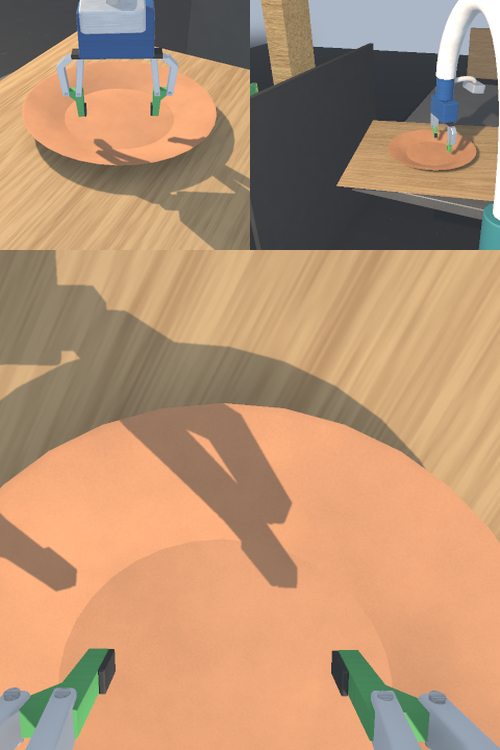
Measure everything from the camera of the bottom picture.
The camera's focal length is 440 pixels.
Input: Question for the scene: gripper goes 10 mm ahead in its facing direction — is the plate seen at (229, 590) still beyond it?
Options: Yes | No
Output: Yes
